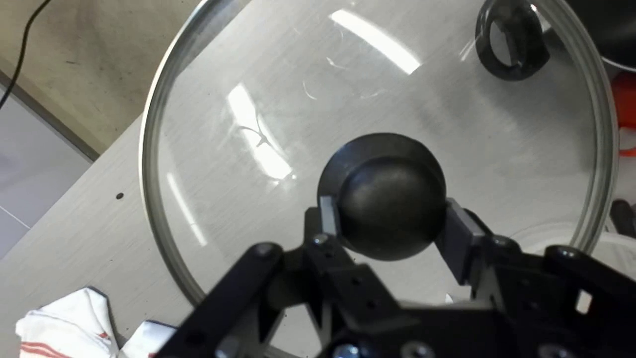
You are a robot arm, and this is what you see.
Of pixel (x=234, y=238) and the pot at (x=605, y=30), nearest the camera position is the pot at (x=605, y=30).
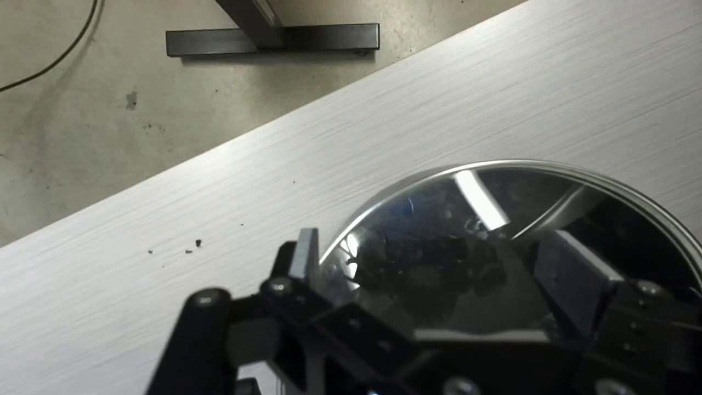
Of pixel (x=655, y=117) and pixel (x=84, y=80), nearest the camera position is pixel (x=655, y=117).
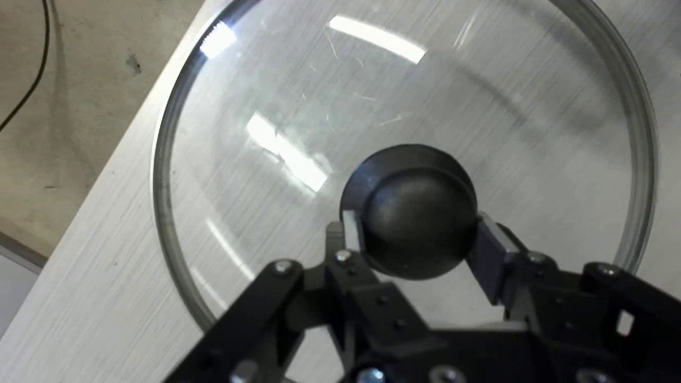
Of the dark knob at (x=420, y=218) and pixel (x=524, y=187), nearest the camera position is the dark knob at (x=420, y=218).
